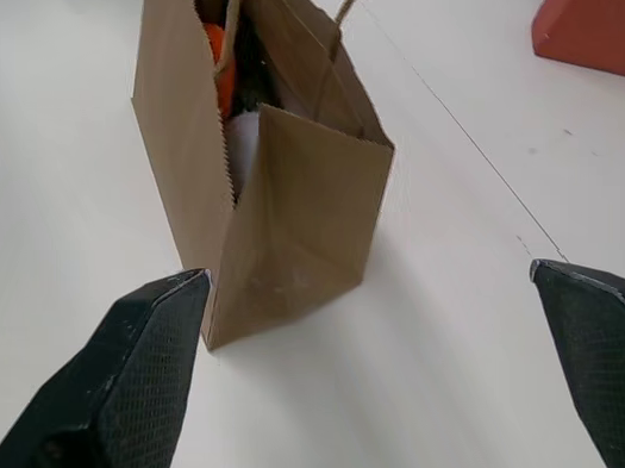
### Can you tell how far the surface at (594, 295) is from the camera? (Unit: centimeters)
8 centimeters

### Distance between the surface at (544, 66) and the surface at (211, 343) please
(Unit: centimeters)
41 centimeters

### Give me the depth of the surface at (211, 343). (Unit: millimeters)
256 millimeters

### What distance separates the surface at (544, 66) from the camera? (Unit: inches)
18 inches

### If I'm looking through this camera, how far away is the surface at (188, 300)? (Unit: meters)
0.09 meters

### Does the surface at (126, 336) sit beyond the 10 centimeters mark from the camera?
Nope

